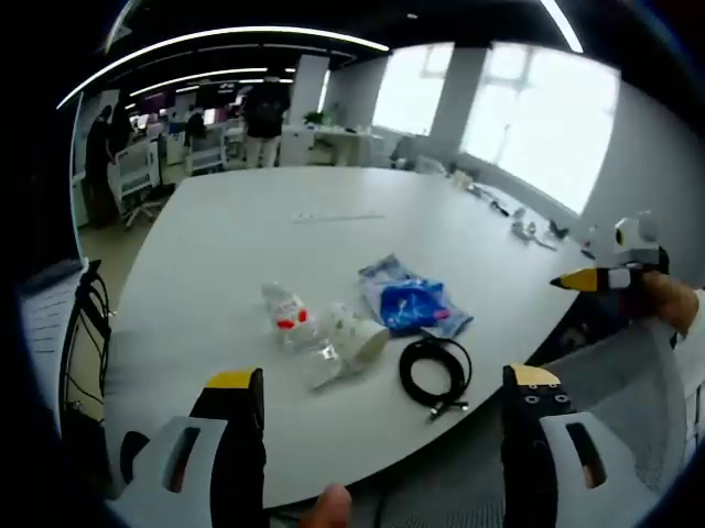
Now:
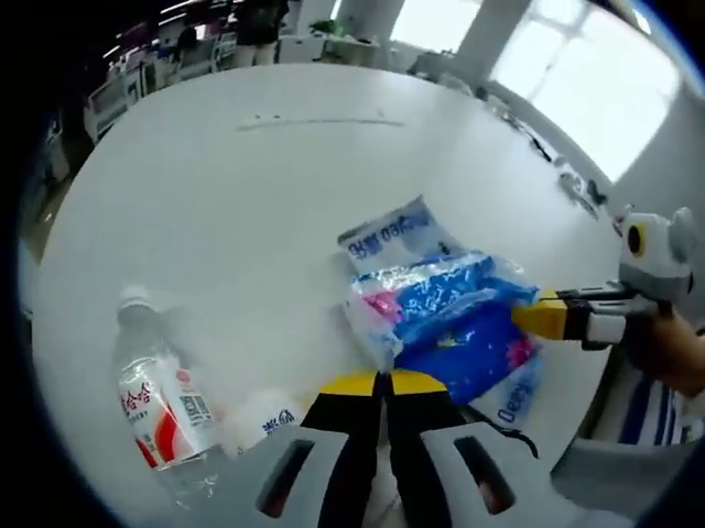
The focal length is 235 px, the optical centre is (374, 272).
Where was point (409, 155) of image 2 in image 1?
[390, 235]
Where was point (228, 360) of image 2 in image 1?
[316, 313]
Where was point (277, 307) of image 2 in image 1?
[336, 296]
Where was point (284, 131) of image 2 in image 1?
[320, 224]
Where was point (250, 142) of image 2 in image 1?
[303, 229]
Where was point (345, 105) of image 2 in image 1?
[350, 205]
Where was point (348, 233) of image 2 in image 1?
[363, 269]
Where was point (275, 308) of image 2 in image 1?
[335, 297]
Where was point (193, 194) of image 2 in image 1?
[281, 253]
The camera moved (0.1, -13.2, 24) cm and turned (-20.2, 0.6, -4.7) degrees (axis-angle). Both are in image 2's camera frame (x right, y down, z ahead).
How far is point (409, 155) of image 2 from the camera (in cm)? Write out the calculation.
In image 1: (390, 235)
Lens distortion: too large to triangulate
Depth by eye ≈ 31.7 cm
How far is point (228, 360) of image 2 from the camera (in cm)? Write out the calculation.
In image 1: (316, 313)
Lens distortion: too large to triangulate
Depth by eye ≈ 12.9 cm
